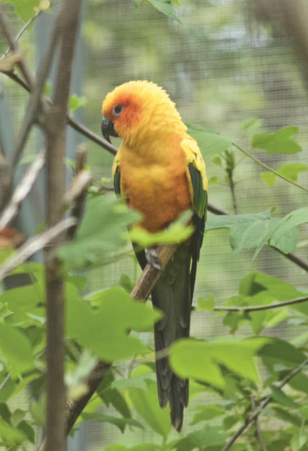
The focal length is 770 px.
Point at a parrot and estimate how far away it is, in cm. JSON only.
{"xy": [161, 202], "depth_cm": 60.6}
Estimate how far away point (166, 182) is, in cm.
60.4
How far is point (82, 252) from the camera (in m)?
0.309
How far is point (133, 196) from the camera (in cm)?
61.2
